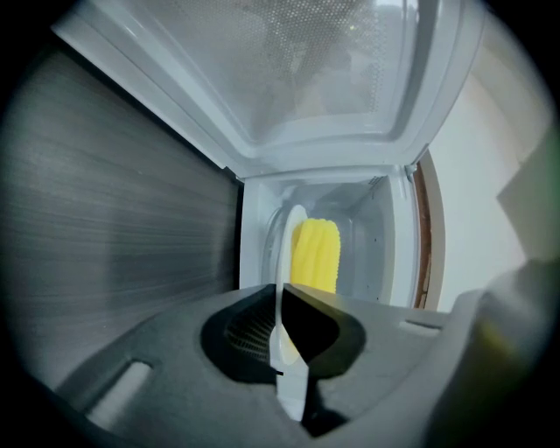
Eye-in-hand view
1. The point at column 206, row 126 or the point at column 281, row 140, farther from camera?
the point at column 281, row 140
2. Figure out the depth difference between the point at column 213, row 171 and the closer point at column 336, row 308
90 millimeters
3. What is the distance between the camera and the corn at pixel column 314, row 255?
128 millimeters
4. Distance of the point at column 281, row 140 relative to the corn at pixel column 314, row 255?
122 millimeters
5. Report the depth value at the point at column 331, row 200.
338 millimeters
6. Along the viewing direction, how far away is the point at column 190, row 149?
119 millimeters
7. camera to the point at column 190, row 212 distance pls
127 millimeters
